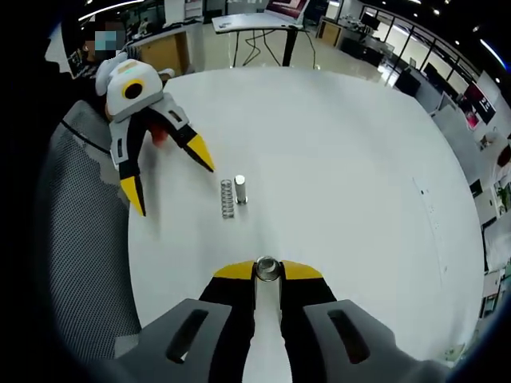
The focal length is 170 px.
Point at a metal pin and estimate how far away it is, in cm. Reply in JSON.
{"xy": [242, 199], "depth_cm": 21.7}
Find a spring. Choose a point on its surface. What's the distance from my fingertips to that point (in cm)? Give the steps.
Where the fingertips would meet: at (266, 266), depth ≈ 12.5 cm
Spring: at (226, 185), depth ≈ 23.7 cm
Ahead = object depth - fingertip depth = 23.7 - 12.5 = 11.2 cm
Right of the fingertips ≈ -5.4 cm
Down from the fingertips ≈ -6.7 cm
Distance = √(ahead² + right² + down²) = √(11.2² + (-5.4)² + (-6.7)²) = 14.1 cm
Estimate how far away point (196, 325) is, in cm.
4.4
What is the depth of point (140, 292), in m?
0.16
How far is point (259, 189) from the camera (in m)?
0.24
